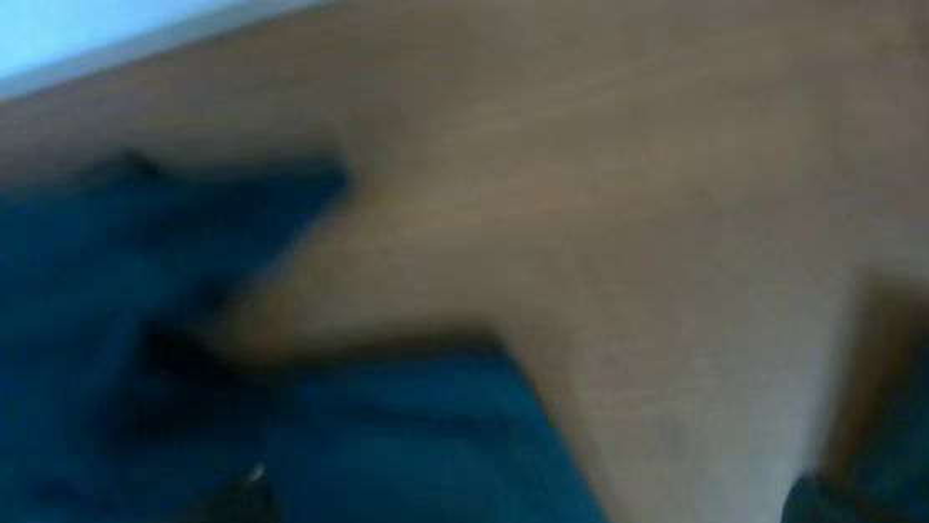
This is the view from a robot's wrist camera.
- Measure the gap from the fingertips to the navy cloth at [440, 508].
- 220 mm
